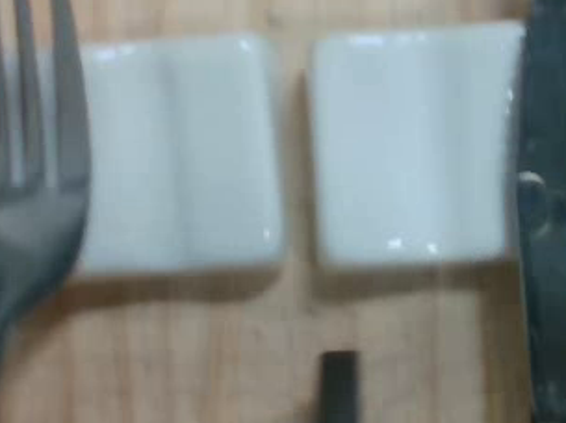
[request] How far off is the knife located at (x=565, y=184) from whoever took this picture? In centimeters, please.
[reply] 20.8 centimeters
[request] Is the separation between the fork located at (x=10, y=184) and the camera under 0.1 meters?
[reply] No
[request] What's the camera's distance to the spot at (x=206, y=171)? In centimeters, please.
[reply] 21.3 centimeters
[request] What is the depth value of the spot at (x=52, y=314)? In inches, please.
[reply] 9.1 inches
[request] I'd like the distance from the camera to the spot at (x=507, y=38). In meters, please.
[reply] 0.210 meters
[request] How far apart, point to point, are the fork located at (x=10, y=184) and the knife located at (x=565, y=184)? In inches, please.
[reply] 4.1 inches
